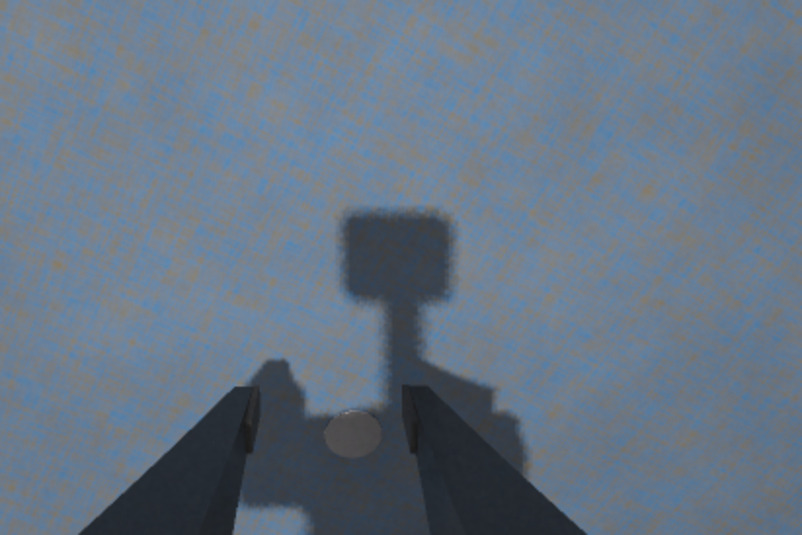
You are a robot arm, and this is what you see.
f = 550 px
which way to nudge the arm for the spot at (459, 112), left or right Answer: right
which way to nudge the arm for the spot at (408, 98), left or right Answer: right
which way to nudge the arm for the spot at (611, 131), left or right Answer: right
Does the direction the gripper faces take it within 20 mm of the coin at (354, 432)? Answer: No
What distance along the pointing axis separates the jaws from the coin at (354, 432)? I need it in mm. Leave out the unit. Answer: 49
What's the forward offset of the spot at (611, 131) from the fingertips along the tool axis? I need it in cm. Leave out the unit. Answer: 4.0
